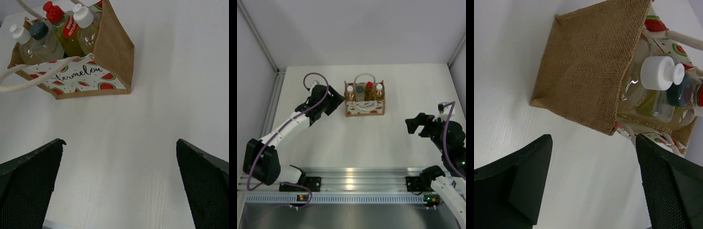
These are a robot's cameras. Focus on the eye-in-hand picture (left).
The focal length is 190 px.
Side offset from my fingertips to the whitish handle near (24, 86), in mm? 142 mm left.
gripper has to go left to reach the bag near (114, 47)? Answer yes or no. Yes.
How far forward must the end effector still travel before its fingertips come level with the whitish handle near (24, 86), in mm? 130 mm.
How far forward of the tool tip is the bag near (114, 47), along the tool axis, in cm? 26.8 cm.
